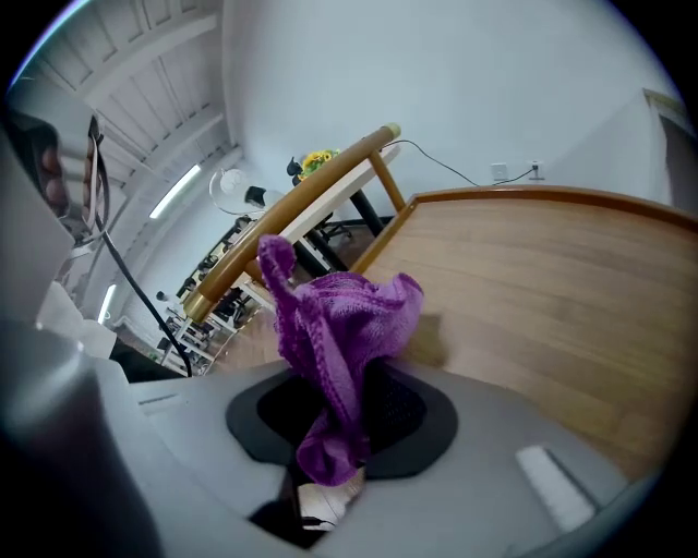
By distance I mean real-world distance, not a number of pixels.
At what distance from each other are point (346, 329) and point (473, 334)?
9.2 cm

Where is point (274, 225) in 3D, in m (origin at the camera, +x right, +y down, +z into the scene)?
(-0.081, -0.054, 0.165)

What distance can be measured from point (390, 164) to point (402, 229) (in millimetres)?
1132

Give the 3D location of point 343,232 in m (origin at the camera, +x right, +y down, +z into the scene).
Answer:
(-0.079, -0.569, 2.178)

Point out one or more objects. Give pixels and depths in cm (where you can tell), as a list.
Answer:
- board [524, 283]
- cloth [339, 317]: 8.7 cm

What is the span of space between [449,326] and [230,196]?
88.0 centimetres

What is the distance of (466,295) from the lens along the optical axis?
0.117 m

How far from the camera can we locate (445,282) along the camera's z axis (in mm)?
138

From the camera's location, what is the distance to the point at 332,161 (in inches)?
7.39

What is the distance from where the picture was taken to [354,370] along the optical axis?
82mm

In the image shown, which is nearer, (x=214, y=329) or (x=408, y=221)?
(x=408, y=221)

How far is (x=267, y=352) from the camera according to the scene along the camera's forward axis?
155.8cm

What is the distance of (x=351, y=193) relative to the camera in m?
0.341

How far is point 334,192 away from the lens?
1.135 ft

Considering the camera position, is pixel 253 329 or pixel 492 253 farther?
pixel 253 329

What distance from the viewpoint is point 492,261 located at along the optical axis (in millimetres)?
118

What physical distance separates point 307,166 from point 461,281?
2.568 ft

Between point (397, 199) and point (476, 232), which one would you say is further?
point (397, 199)
